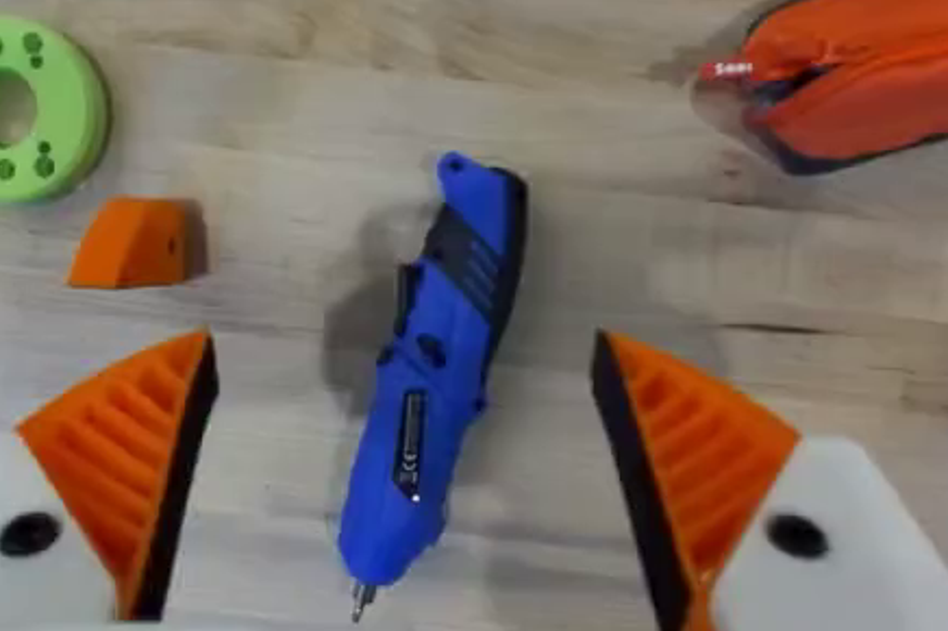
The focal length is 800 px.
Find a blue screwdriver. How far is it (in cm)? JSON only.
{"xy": [459, 281], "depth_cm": 35.6}
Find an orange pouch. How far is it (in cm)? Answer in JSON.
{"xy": [903, 59], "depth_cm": 29.7}
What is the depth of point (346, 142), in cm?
38.8
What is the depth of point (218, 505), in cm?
40.6
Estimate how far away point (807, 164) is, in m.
0.375
